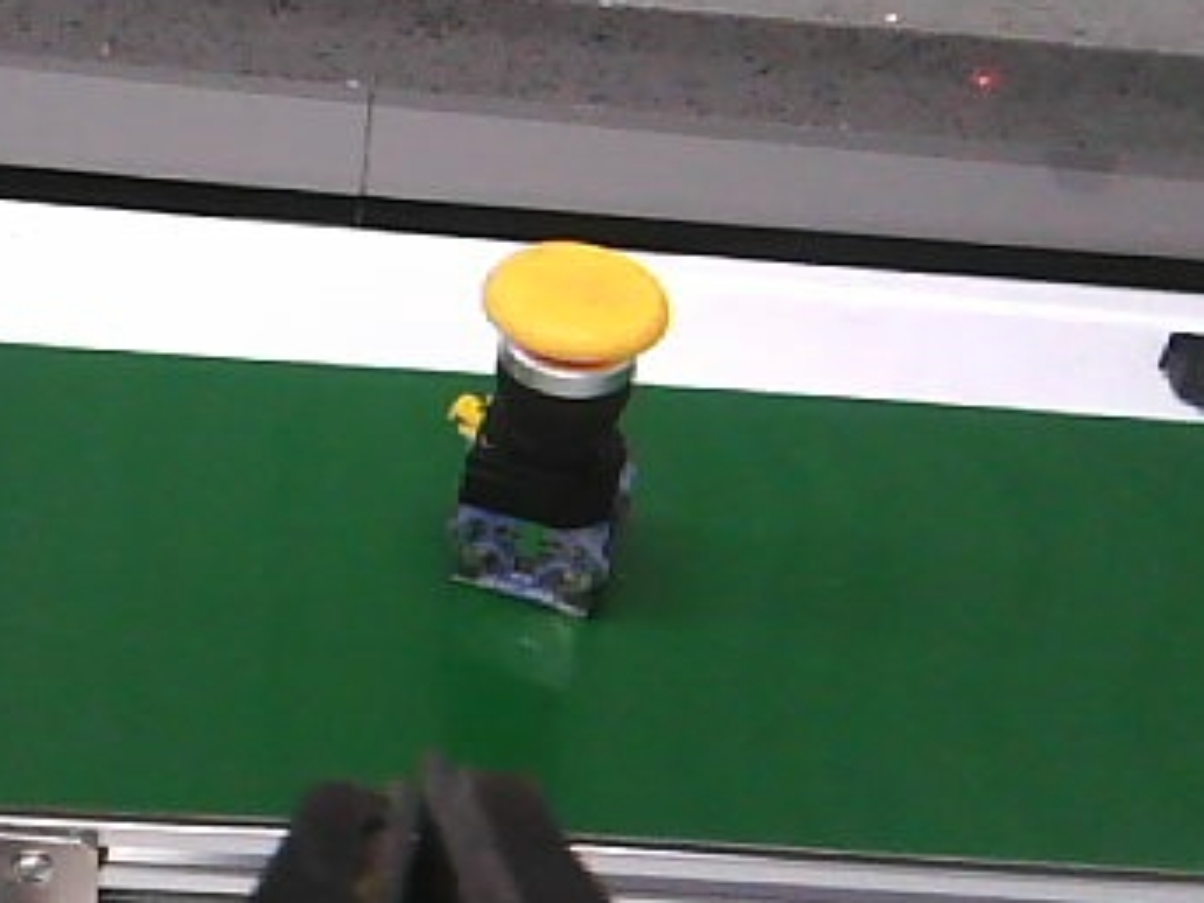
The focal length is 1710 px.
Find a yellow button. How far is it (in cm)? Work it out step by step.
Position in the image: (568, 302)
Edges: (484, 304), (666, 304)
Size in pixels = 666 - 484 = 182 px
Physical size ~ 3.7 cm
Distance = focal length * physical size / size in pixels = 1710 * 3.7 / 182 = 34.8 cm
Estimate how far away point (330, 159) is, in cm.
61.3
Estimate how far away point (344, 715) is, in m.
0.351
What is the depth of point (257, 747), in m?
0.343
